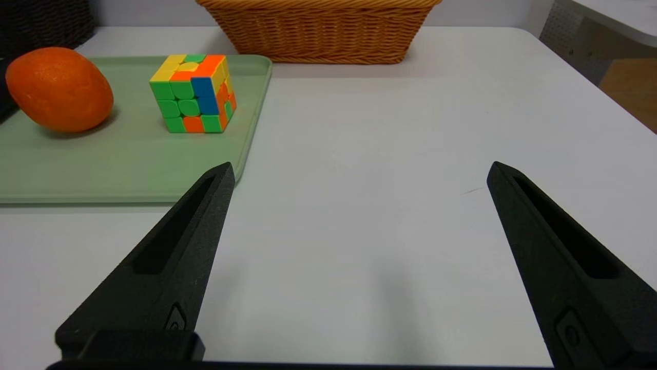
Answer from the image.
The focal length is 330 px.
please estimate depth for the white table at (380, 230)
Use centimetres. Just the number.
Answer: 24
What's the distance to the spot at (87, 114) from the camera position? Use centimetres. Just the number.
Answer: 31
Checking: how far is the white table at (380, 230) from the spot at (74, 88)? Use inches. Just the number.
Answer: 12
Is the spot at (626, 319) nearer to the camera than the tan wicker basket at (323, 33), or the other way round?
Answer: spot at (626, 319)
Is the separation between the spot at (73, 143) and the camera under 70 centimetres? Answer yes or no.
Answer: Yes.
